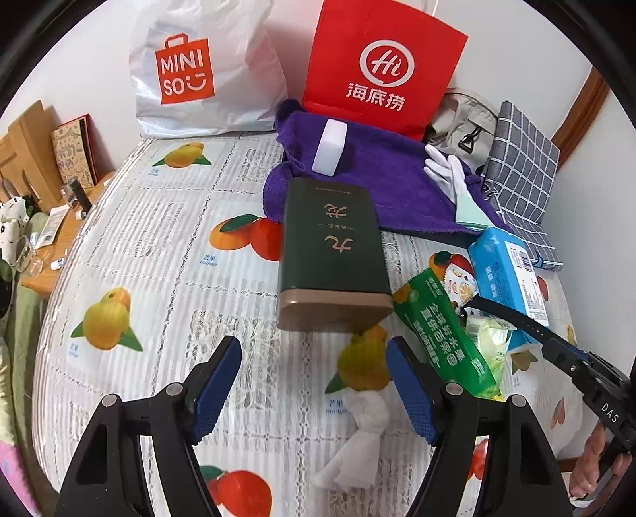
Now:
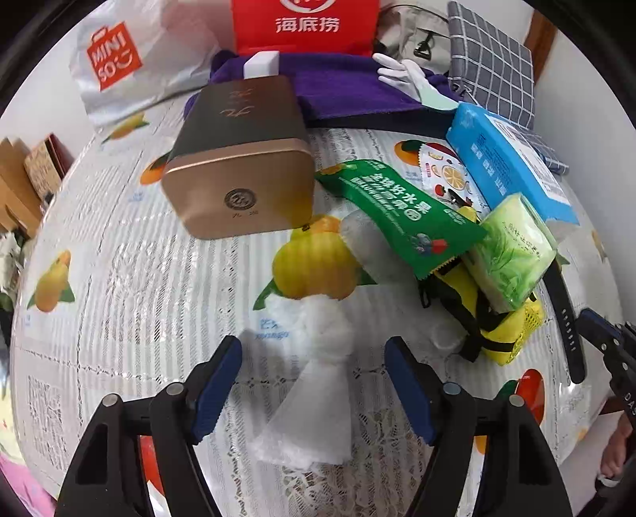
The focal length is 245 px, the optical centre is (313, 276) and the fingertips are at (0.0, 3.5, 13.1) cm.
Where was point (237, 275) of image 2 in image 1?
[312, 365]
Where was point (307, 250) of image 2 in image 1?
[361, 353]
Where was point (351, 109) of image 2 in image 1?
[405, 224]
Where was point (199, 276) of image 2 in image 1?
[282, 361]
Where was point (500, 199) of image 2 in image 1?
[495, 316]
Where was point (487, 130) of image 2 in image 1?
[503, 260]
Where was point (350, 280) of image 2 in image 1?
[386, 375]
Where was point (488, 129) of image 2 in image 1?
[503, 259]
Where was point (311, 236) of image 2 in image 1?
[365, 341]
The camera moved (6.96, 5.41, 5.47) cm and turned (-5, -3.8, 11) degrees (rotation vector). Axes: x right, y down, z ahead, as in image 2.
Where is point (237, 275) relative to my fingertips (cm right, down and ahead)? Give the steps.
Match in image 1: (312, 365)
Lens distortion: small
Without the rotation = (312, 365) rotated by (5, 3.8, -11) degrees = (343, 339)
Shift in x = 343 − 237 = 106 px
Pixels from centre = 343 − 313 = 30 px
Depth = (focal length × move right − pixels from centre × move ahead) ÷ shift = (245 × 6.96 − 30 × 5.47) ÷ 106 = (1705.2 − 164.1) ÷ 106 = 1541.1 ÷ 106 = 14.5 cm
Right of the camera ≈ -4.7 cm
Down from the camera ≈ -0.1 cm
From the fingertips = (right, down, depth) − fingertips = (-4.7, -0.1, 14.5) − (0.0, 3.5, 13.1) = (-4.7, -3.6, 1.4) cm
Between the fingers? no
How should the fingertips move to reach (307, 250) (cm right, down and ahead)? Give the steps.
Match in image 1: (361, 353)
Lens distortion: small
Without the rotation = (361, 353) rotated by (5, 3.8, -11) degrees = (389, 319)
Shift in x = 389 − 307 = 82 px
Pixels from centre = 389 − 313 = 76 px
Depth = (focal length × move right − pixels from centre × move ahead) ÷ shift = (245 × 6.96 − 76 × 5.47) ÷ 82 = (1705.2 − 415.72) ÷ 82 = 1289.48 ÷ 82 = 15.7 cm
Right of the camera = (x − centre x) × depth ÷ focal length = (307 − 313) × 15.7 ÷ 245 = -0.4 cm
Down from the camera = (y − centre y) × depth ÷ focal length = (250 − 276) × 15.7 ÷ 245 = -1.7 cm
From the fingertips = (right, down, depth) − fingertips = (-0.4, -1.7, 15.7) − (0.0, 3.5, 13.1) = (-0.4, -5.2, 2.6) cm
Between the fingers? no
